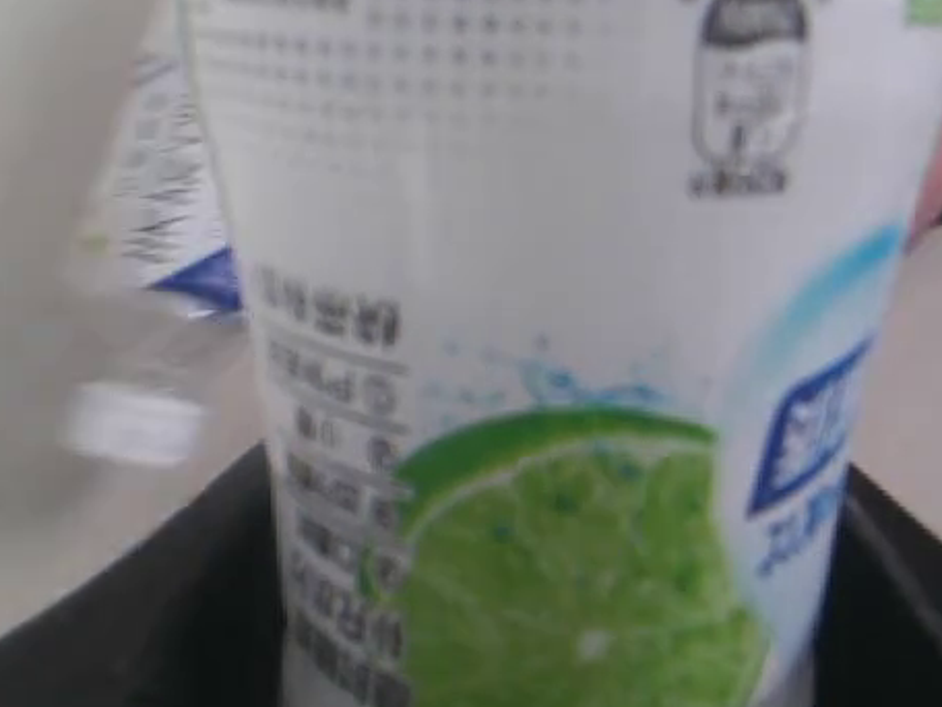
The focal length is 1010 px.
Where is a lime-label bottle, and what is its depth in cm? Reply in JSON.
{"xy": [573, 209], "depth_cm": 6.7}
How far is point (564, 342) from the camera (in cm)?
7.0
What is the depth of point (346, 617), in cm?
8.4
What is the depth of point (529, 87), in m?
0.065
